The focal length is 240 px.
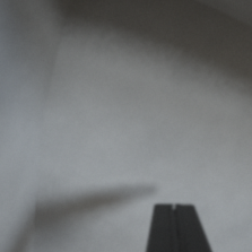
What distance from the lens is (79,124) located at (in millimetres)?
89

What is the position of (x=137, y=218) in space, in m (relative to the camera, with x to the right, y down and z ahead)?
(0.005, 0.043, 0.106)

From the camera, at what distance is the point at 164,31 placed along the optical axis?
7.3cm

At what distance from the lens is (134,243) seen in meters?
0.113

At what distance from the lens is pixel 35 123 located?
0.080 m

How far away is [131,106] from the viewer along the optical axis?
84 millimetres

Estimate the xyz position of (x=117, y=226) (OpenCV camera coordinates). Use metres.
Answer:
(-0.005, 0.048, 0.109)

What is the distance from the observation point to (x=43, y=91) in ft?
0.255

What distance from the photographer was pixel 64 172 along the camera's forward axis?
0.322 feet

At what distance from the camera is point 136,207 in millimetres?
103

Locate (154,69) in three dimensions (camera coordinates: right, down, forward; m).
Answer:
(0.009, -0.019, 0.078)

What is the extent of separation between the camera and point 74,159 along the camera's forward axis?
95mm
